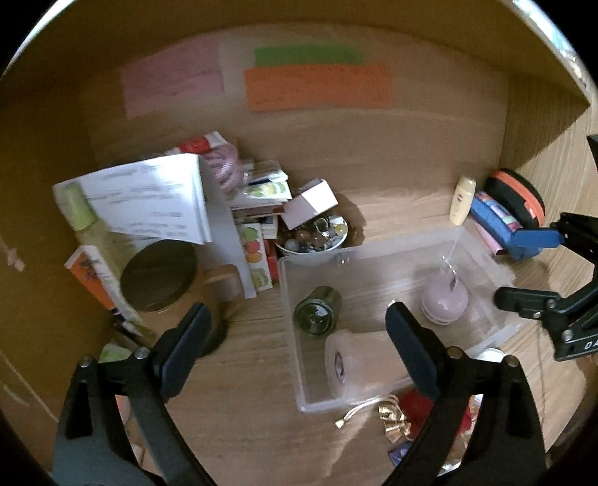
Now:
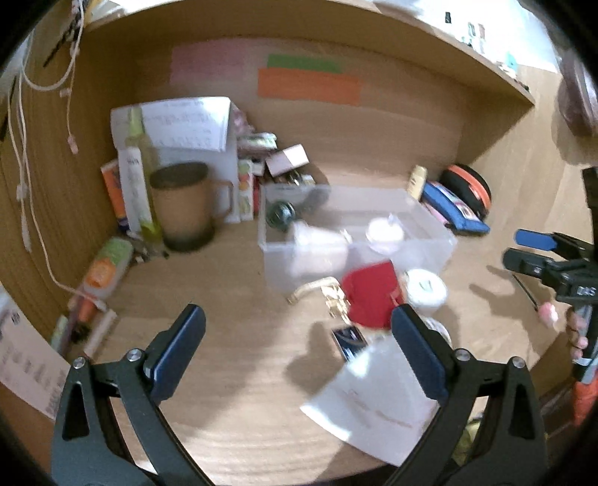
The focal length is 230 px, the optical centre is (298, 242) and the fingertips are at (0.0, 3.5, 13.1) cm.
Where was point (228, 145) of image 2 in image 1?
[215, 221]
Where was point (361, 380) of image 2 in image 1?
out of view
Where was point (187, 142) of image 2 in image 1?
[154, 231]
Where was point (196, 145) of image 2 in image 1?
[166, 235]
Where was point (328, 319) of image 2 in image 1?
[386, 441]
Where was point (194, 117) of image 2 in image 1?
[150, 192]
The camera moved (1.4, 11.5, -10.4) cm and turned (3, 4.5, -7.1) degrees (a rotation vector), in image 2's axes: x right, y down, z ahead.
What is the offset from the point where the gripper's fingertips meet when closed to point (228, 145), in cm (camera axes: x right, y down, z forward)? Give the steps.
In image 1: (215, 221)
Lens distortion: too large to triangulate
Depth by eye ≈ 30.5 cm
Right of the camera ≈ -10.3 cm
Down from the camera ≈ -14.1 cm
From the fingertips = (right, down, depth) - fingertips = (-10.3, -14.1, 30.5) - (0.0, 3.5, 13.1) = (-10.3, -17.6, 17.4) cm
Is that point where the fingertips would close? no
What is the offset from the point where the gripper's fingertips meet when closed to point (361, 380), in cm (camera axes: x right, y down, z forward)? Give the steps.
In image 1: out of view, so can't triangulate
Depth by eye ≈ 15.3 cm
Right of the camera ≈ 5.0 cm
Down from the camera ≈ 11.0 cm
From the fingertips = (right, down, depth) - fingertips = (5.0, 11.0, 15.3) - (0.0, 3.5, 13.1) = (5.0, 7.5, 2.2) cm
Is that point where the fingertips would close? no
